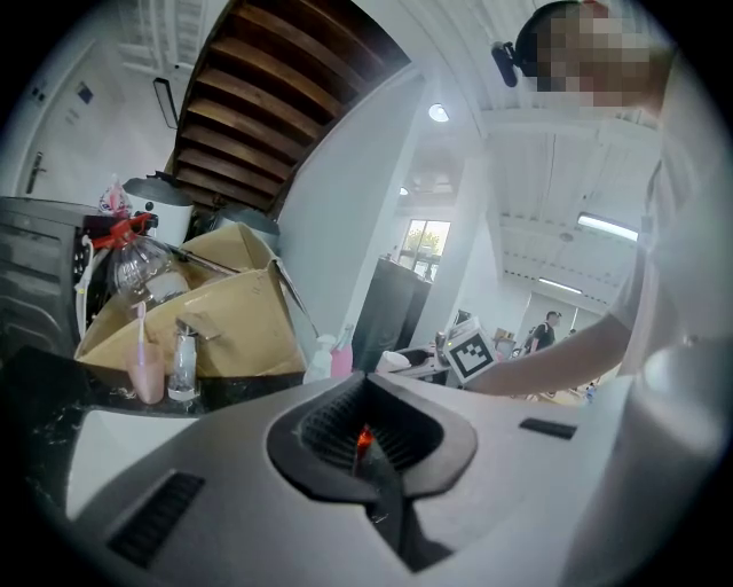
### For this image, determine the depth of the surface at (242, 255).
Approximately 69.0 centimetres.

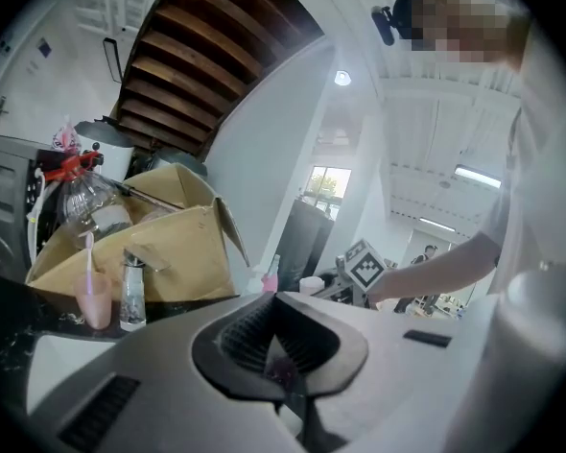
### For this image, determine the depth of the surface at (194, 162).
Approximately 107.5 centimetres.

